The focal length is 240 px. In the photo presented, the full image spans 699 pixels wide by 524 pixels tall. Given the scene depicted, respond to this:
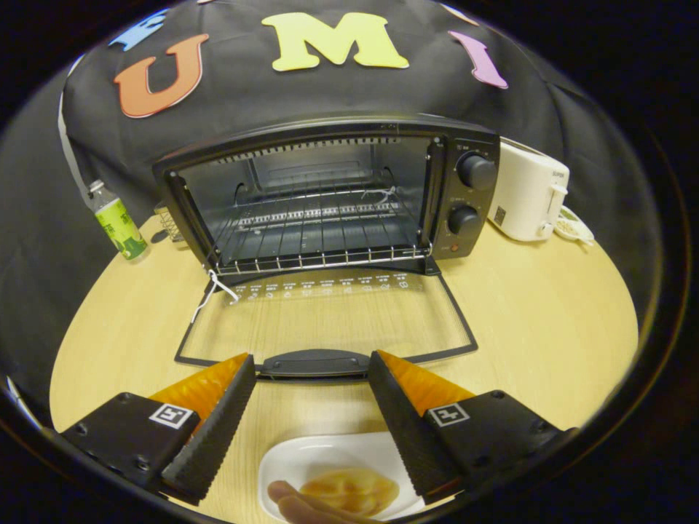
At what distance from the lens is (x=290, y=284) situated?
27.3 centimetres

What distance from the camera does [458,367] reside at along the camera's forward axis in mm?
182

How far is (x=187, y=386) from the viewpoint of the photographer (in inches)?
3.15

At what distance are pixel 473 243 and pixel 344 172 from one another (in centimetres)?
24.8

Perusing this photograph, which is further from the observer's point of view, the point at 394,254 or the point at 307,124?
the point at 394,254

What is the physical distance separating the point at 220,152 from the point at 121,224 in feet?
1.05

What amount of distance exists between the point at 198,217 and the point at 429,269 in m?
0.25

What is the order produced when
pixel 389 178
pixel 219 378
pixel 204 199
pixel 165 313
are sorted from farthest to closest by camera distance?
1. pixel 389 178
2. pixel 165 313
3. pixel 204 199
4. pixel 219 378

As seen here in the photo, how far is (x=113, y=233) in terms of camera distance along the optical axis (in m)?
0.27

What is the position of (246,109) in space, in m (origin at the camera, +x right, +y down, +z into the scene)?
(-0.217, -0.414, 0.406)

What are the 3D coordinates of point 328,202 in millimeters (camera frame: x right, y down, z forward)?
(-29, -100, 338)

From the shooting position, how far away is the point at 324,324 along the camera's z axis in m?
0.23

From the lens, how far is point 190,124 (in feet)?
1.27

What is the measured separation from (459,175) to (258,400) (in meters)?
0.29

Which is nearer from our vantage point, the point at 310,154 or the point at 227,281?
the point at 227,281

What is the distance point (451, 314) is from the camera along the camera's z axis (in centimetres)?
23.0

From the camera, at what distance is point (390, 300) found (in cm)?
24.9

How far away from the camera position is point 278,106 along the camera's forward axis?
418 millimetres

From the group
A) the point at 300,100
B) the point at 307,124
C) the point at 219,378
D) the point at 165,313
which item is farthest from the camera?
the point at 300,100

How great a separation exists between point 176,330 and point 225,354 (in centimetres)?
8.6

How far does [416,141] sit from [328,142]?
0.09 metres

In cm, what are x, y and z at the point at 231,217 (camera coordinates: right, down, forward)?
(-15.4, -6.9, 28.4)

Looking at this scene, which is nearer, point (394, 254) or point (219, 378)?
point (219, 378)
